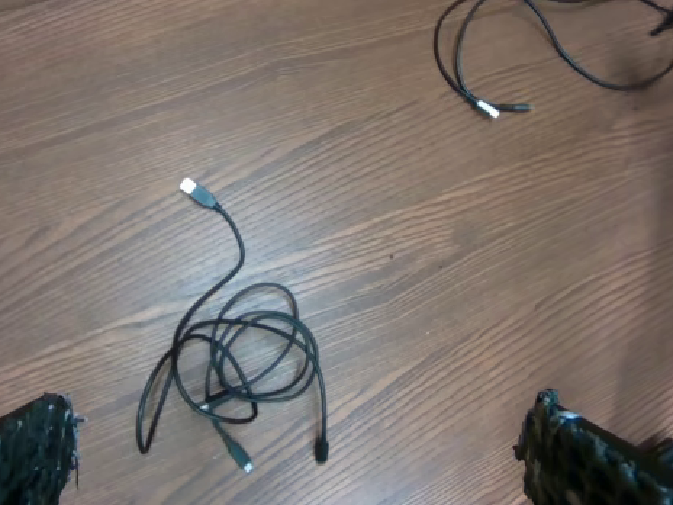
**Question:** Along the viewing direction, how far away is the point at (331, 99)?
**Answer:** Approx. 56.8 centimetres

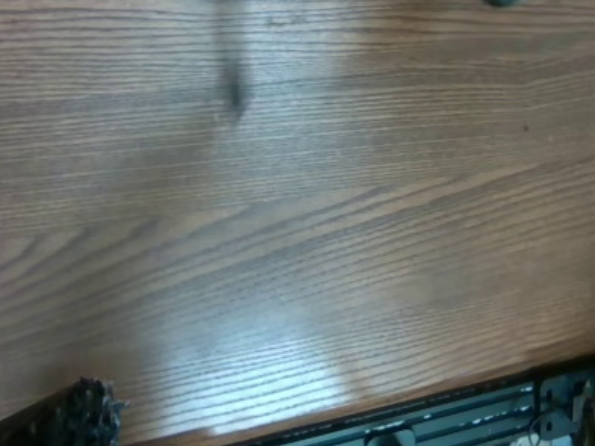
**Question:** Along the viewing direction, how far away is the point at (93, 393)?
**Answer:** Approx. 9.4 centimetres

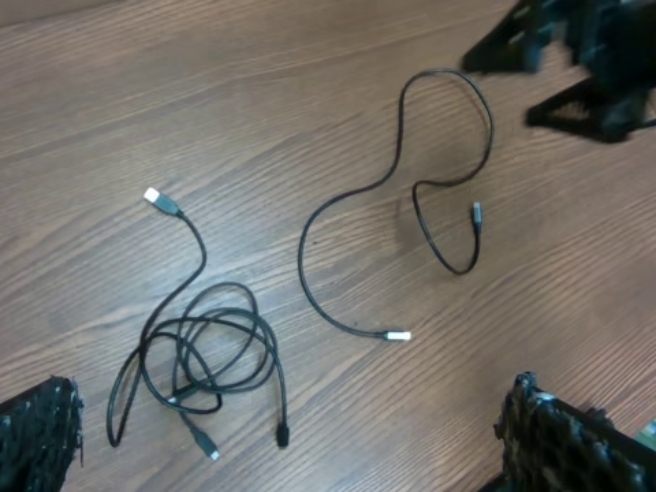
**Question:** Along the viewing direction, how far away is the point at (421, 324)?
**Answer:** Approx. 56.5 centimetres

